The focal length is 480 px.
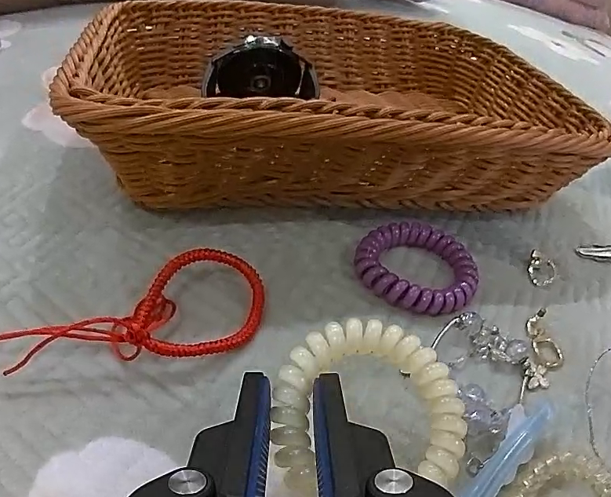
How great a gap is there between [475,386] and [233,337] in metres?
0.090

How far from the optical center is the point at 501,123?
198mm

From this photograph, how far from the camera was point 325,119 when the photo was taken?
16.9cm

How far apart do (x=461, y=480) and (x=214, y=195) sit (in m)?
0.151

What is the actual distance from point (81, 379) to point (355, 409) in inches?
3.65

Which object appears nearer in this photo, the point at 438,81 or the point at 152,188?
the point at 152,188

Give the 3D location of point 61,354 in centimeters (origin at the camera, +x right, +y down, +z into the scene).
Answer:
(-8.5, 3.7, 15.1)

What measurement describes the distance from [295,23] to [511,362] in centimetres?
25.8

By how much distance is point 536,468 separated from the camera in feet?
0.463

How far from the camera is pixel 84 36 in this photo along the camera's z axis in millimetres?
214

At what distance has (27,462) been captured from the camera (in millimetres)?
119

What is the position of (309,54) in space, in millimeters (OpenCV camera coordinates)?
(3, -136, 321)

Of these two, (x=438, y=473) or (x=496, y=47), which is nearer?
(x=438, y=473)

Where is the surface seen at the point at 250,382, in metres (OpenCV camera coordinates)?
(-0.013, 0.033, 0.115)

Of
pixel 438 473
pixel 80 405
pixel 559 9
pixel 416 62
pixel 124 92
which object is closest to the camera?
pixel 438 473

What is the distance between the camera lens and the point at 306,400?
0.124 metres

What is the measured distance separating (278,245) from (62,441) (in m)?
0.120

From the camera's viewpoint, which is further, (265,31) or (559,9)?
(559,9)

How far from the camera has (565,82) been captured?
0.545 meters

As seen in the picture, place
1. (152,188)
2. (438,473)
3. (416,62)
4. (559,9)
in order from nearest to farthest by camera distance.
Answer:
(438,473) < (152,188) < (416,62) < (559,9)

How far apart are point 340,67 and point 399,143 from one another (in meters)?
0.171

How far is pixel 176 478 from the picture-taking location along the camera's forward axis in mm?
78

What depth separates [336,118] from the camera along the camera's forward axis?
0.170 meters
